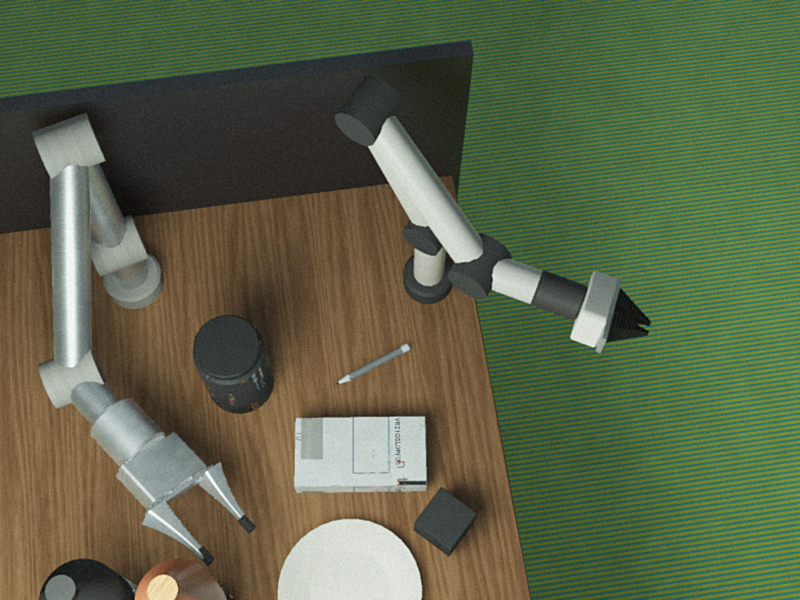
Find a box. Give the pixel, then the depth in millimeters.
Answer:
(360, 454), 1495 millimeters

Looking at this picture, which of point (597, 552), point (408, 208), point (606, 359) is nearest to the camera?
point (408, 208)

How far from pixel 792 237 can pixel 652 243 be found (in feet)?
0.93

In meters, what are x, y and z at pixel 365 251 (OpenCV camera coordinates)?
(-0.049, -0.068, 1.643)

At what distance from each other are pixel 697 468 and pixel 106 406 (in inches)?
46.99

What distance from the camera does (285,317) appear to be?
63.20 inches

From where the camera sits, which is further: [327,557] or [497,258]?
[327,557]

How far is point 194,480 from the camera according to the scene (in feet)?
4.63

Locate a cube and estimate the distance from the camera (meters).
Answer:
(445,521), 1.446 meters

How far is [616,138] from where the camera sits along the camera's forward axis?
241.8 centimetres

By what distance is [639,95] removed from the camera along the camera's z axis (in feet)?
8.06

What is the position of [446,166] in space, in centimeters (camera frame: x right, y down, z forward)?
(6.6, -19.0, 165.9)

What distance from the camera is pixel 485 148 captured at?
7.898 ft

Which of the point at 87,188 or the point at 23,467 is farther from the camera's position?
the point at 23,467

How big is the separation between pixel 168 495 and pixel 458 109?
2.001 feet

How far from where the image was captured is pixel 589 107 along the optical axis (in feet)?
8.02

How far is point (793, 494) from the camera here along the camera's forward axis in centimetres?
214.5

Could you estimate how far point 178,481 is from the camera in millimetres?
1393

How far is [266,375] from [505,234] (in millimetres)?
955
